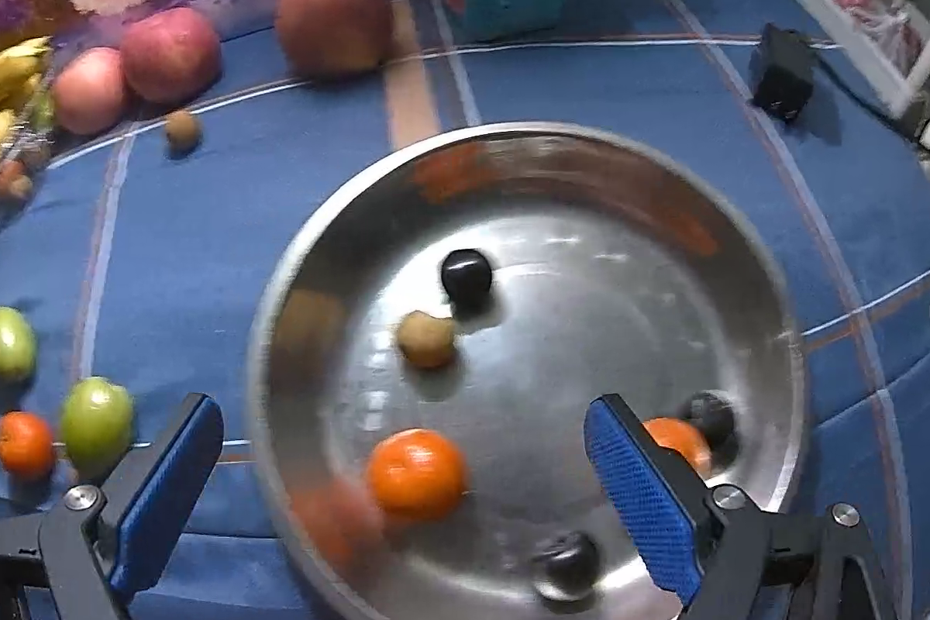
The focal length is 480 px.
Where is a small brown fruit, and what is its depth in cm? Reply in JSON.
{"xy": [426, 340], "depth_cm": 18.6}
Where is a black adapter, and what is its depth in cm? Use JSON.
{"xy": [784, 73], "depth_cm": 20.4}
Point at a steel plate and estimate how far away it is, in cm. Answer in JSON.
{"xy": [744, 270], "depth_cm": 17.1}
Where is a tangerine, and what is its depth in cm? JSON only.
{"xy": [25, 442], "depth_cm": 18.1}
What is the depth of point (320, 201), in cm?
24.4
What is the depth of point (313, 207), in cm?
24.3
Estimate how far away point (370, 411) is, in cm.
19.4
